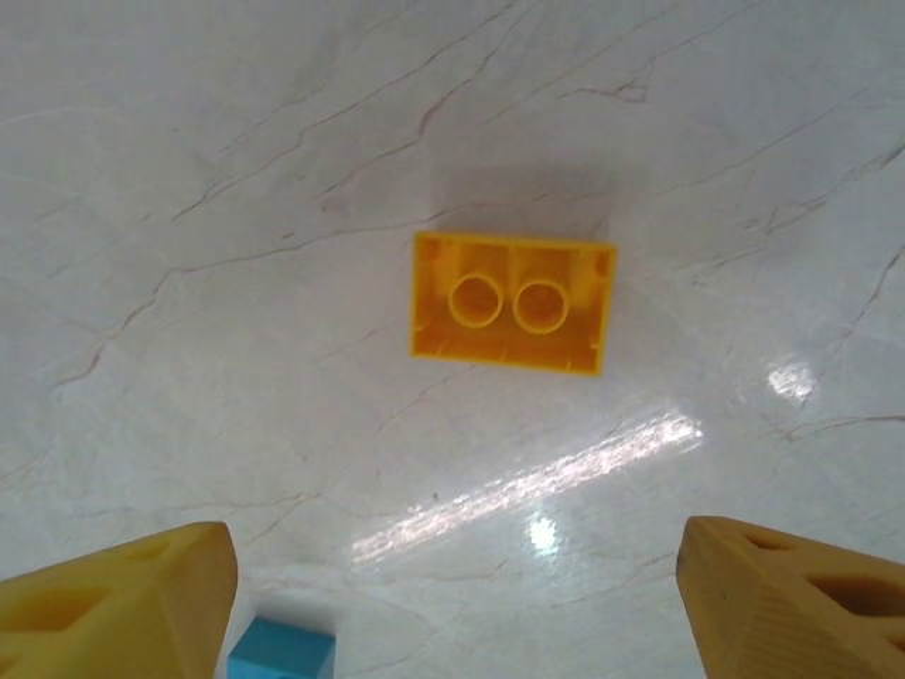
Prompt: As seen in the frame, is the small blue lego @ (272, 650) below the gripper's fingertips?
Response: yes

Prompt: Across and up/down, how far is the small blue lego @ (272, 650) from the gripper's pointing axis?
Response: 6.2 cm to the left and 10.8 cm down

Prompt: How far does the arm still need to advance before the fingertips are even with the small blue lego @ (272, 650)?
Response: 5.6 cm

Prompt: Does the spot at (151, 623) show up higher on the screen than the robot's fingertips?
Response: no

